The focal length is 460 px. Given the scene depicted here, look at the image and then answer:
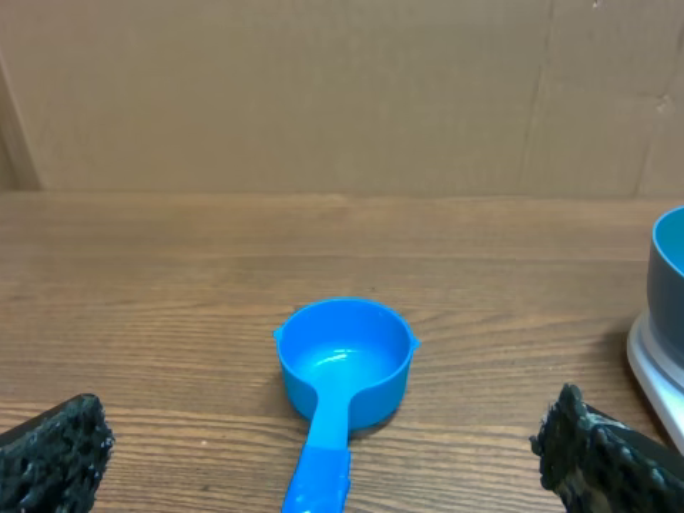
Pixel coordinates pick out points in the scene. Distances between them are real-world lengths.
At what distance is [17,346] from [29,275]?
0.121 meters

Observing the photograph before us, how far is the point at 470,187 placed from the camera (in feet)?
2.001

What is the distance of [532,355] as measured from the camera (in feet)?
1.142

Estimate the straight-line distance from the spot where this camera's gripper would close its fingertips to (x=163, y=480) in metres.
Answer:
0.220

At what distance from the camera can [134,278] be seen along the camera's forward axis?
454 millimetres

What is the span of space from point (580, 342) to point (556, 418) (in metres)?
0.296

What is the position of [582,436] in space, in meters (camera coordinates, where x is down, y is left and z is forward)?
(0.034, -0.045, 0.087)

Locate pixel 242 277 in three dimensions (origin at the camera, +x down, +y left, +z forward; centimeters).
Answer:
(2.0, 9.7, 45.1)

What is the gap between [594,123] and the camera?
556mm

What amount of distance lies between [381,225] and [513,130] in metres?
0.206

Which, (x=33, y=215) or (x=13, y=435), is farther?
(x=33, y=215)

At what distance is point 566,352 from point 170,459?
0.286 meters

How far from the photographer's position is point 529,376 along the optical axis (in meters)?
0.329

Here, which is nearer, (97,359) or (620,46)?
(97,359)

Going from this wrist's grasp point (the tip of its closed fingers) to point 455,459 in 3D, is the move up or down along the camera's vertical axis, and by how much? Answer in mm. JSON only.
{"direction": "down", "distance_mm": 86}

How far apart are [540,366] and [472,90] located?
34.8 cm

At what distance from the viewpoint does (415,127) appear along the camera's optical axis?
576 millimetres

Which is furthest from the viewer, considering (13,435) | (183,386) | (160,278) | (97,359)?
(160,278)

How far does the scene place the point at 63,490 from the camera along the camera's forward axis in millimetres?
82

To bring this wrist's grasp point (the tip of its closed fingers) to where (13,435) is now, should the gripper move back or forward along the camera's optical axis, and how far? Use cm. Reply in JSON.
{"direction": "back", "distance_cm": 2.3}

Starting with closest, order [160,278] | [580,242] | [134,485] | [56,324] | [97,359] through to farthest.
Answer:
1. [134,485]
2. [97,359]
3. [56,324]
4. [160,278]
5. [580,242]

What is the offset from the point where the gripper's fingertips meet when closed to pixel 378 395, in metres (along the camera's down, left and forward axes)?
(0.047, -0.023, 0.174)

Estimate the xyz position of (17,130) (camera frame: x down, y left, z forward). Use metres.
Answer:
(-0.173, 0.444, 0.622)

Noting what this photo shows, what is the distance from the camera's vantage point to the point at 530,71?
533mm

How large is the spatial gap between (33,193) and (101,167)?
120 millimetres

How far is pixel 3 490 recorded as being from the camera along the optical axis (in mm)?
67

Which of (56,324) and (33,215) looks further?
(33,215)
